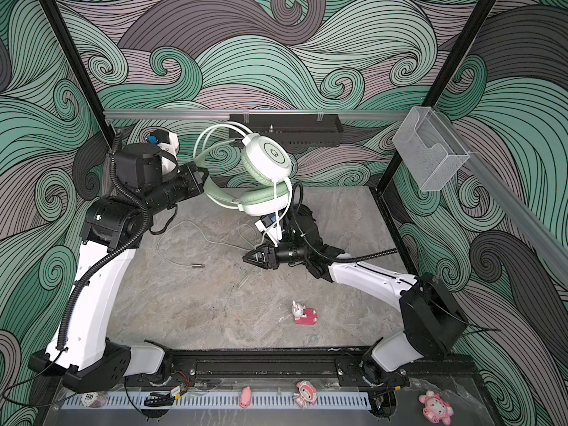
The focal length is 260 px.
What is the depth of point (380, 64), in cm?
87.1
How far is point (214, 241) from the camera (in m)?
1.061
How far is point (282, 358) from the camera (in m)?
0.782
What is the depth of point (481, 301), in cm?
75.6
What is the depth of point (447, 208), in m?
0.881
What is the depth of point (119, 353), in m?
0.431
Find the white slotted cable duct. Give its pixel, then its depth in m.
(116, 400), 0.707 m
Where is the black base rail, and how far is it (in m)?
(213, 365), 0.775 m
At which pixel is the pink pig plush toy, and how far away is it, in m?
(433, 402), 0.672 m
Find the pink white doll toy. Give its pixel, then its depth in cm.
(305, 395), 68.5 cm
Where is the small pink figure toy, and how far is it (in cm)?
(245, 396), 69.8 cm
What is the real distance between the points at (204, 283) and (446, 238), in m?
0.859
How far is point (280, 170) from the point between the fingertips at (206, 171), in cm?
20.9
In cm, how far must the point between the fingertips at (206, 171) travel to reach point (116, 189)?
22.9
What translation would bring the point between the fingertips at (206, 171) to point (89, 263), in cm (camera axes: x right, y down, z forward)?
-13.1, 17.0, -23.4
